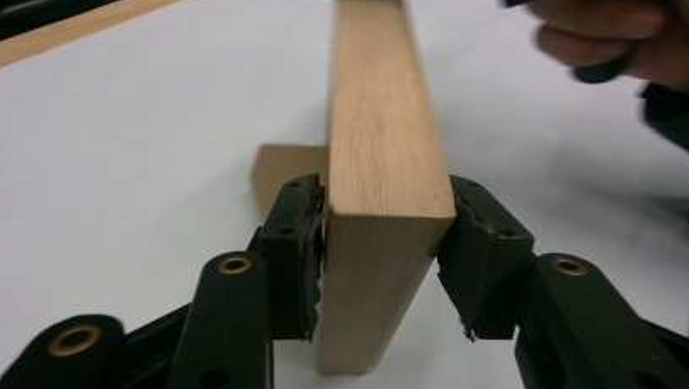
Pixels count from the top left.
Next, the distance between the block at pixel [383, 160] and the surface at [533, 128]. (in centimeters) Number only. 25.2
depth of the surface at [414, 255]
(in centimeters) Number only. 8.1
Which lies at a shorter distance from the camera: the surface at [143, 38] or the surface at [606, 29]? surface at [606, 29]
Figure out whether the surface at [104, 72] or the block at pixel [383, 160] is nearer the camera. block at pixel [383, 160]
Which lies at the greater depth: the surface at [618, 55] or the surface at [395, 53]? surface at [618, 55]
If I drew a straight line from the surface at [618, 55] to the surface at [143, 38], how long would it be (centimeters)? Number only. 37.9
